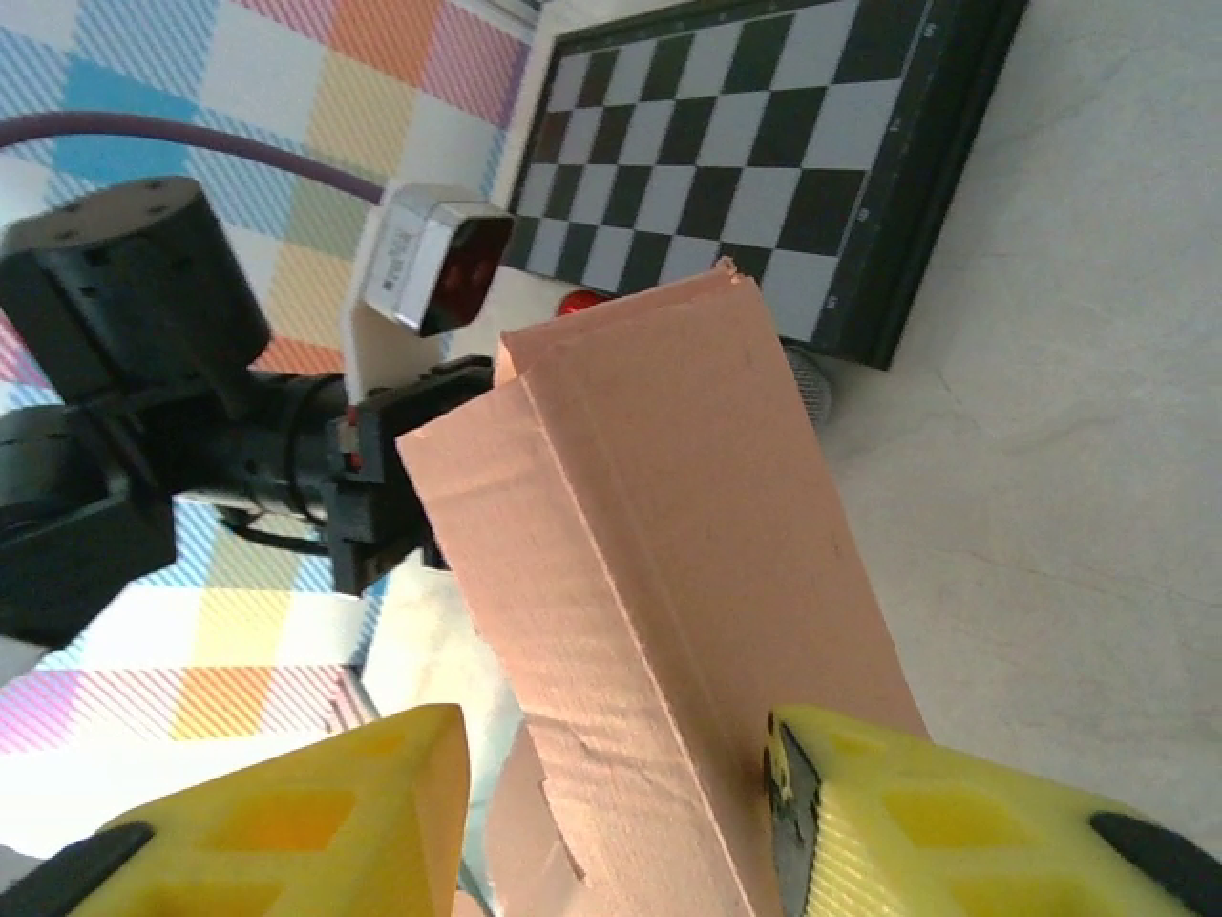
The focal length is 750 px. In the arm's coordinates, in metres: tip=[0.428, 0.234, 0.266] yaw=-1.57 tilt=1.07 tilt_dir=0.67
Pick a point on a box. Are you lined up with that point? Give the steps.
Box: pixel (634, 505)
Spot straight below the gripper: (647, 742)
Offset right in the picture ≈ 0.009 m
Offset up in the picture ≈ 0.028 m
Picture right, in the arm's axes = (cos(yaw), sin(yaw)) = (cos(-1.57), sin(-1.57)) = (0.001, -1.000)
Picture up, in the arm's axes = (-sin(yaw), cos(yaw)) = (1.000, 0.001)
Move = offset right × picture right + offset up × picture up = 0.009 × (0.001, -1.000) + 0.028 × (1.000, 0.001) = (0.028, -0.009) m
Target = tip + move = (0.428, 0.234) + (0.028, -0.009) = (0.456, 0.225) m
Distance to move = √(0.028² + (-0.009)²) = 0.029 m
Lined up (within 0.02 m)? 0.029 ≥ 0.02, so no
